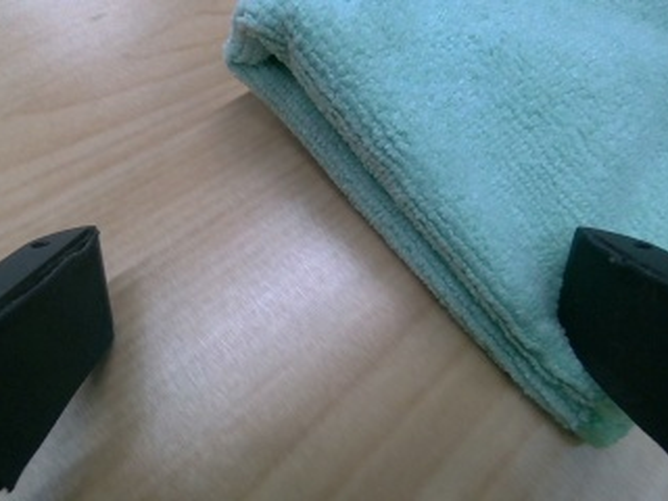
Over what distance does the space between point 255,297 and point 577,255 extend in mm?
63

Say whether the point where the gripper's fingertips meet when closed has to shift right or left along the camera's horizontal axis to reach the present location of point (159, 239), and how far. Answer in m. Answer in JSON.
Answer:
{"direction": "left", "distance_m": 0.042}

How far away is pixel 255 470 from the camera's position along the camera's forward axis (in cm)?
8.5

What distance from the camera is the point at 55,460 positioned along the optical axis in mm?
81

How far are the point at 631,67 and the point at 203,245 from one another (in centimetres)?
10.4

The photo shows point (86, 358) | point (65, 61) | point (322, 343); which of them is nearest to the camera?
point (86, 358)

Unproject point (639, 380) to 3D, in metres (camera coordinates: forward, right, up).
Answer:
(0.072, 0.047, -0.020)

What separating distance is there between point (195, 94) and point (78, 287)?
6.7 centimetres

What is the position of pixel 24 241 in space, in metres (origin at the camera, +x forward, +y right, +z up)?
(0.097, -0.070, 0.002)

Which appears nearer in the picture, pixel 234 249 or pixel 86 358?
pixel 86 358

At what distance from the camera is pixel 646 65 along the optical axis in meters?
0.11

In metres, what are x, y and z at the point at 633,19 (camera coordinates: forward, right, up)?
(0.115, 0.072, 0.056)

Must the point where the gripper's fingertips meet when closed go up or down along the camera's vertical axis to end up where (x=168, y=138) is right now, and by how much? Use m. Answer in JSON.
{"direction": "up", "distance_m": 0.030}

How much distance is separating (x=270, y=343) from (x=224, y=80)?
7.3cm

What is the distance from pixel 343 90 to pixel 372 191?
0.068 feet

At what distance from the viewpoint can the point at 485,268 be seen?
0.278 ft

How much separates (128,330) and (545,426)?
0.09 meters

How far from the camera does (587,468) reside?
9.2 cm

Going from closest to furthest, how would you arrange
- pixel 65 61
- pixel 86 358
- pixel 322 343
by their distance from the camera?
pixel 86 358 < pixel 322 343 < pixel 65 61

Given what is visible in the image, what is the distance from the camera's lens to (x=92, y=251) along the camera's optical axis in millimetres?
76

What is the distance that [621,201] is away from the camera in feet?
0.32

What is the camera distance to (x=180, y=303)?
9.6 cm

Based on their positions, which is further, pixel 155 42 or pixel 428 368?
pixel 155 42

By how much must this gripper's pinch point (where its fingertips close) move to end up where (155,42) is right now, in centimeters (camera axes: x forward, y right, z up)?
(1.3, -5.3, 6.1)

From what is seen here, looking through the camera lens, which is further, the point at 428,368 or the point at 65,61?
the point at 65,61

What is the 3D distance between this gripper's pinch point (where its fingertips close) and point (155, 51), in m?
0.08

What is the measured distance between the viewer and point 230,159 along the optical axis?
112 millimetres
